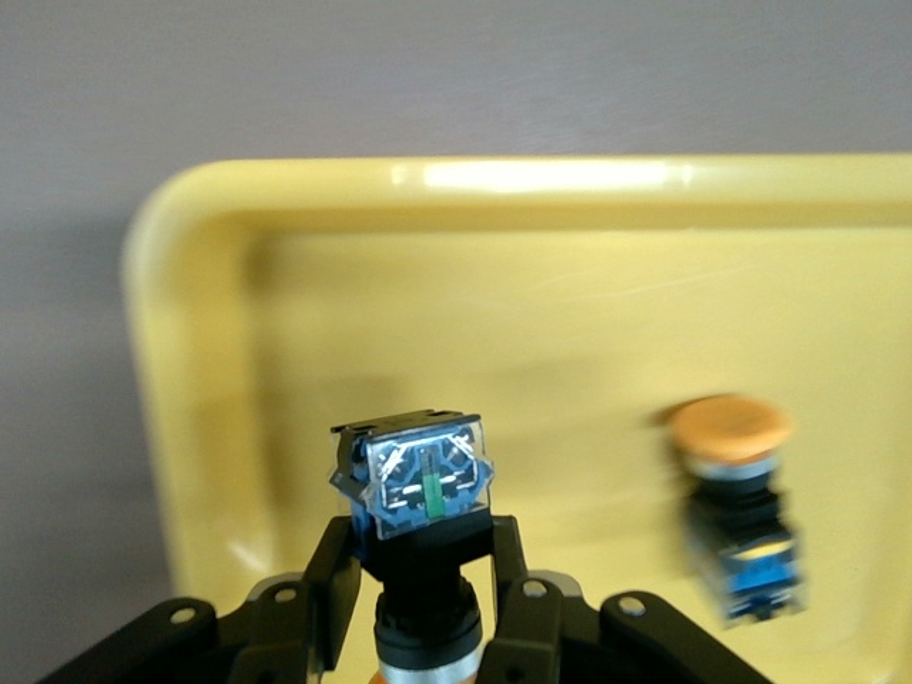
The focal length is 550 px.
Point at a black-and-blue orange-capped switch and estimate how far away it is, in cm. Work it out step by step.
Pixel: (743, 547)
Edges: (727, 395), (759, 619)
Apparent size = √((759 - 727)² + (619 - 395)²) = 226 px
True size ≈ 8.5 cm
Distance = focal length · true size / apparent size = 550 · 8.5 / 226 = 20.7 cm
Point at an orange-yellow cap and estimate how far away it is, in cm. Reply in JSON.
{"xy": [723, 431], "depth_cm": 19.4}
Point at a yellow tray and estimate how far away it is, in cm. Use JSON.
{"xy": [559, 298], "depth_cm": 20.4}
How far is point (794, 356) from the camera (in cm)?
21.5
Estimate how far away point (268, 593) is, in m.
0.12
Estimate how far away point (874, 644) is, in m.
0.25
